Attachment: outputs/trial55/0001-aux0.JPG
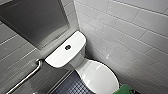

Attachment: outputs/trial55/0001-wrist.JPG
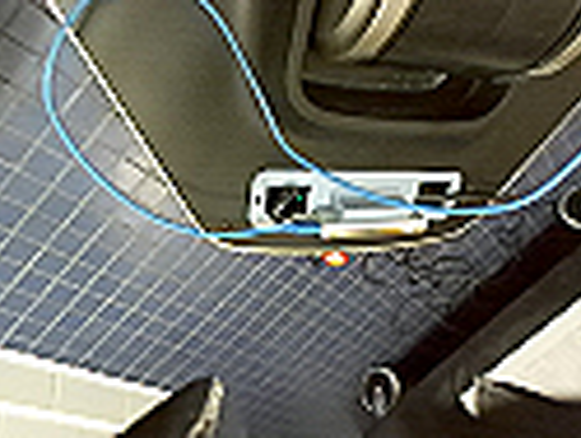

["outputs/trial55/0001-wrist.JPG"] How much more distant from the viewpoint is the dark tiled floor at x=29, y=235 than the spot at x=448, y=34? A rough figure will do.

about 37 cm

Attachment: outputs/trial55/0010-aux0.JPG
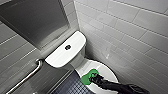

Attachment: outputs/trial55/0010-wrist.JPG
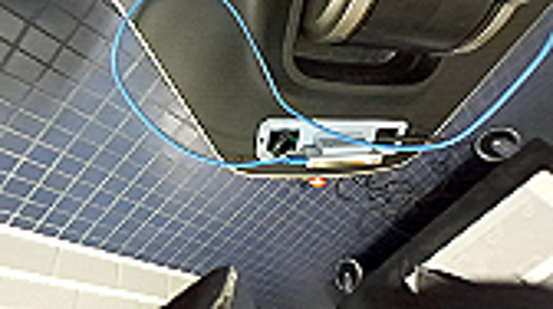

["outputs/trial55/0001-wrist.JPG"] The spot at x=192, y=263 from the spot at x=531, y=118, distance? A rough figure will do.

about 58 cm

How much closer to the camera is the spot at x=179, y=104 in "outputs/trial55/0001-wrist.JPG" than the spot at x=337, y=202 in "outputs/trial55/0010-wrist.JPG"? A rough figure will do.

69 cm

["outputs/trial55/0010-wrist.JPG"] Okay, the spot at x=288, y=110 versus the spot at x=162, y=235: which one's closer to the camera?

the spot at x=288, y=110

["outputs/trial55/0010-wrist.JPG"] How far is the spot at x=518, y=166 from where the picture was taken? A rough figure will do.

about 91 cm

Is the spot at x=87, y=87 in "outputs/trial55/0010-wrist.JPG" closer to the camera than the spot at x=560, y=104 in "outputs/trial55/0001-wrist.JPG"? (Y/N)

N

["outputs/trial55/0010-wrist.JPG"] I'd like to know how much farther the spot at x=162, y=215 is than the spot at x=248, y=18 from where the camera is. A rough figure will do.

about 49 cm

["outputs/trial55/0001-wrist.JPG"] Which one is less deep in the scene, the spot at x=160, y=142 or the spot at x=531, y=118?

the spot at x=160, y=142

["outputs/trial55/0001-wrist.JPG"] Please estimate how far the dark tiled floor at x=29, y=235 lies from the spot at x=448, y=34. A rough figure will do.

about 64 cm

